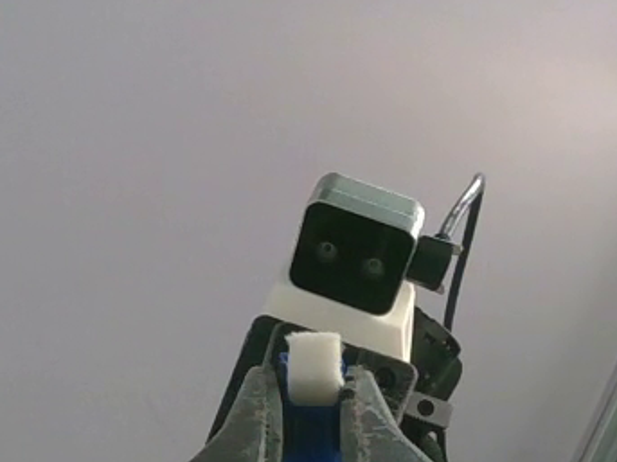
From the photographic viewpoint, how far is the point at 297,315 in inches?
10.81

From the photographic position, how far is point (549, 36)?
2.599ft

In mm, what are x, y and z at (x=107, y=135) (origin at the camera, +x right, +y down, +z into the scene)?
(-190, -89, 745)

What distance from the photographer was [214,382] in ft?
2.516

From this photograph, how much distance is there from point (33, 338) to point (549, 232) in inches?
20.87

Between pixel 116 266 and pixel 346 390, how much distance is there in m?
0.652

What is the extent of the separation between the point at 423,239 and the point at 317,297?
44 mm

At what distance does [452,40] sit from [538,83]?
10.0cm

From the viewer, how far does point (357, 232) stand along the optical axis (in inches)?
10.79

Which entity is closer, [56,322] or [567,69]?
[56,322]

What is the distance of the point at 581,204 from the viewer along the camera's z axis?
80.5 cm

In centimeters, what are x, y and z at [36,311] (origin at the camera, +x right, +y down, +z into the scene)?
(-26.1, 7.9, 74.4)

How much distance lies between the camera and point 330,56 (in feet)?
2.515

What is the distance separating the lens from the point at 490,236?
0.795 metres

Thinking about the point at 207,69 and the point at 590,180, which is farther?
the point at 590,180

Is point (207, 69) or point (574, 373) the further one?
point (574, 373)

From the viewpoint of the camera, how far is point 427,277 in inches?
11.24

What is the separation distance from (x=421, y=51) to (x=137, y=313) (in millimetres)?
381

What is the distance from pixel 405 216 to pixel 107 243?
527mm

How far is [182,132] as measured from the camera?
2.471ft

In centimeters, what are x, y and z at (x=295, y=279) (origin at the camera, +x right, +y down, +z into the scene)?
(-0.4, 1.8, 28.3)
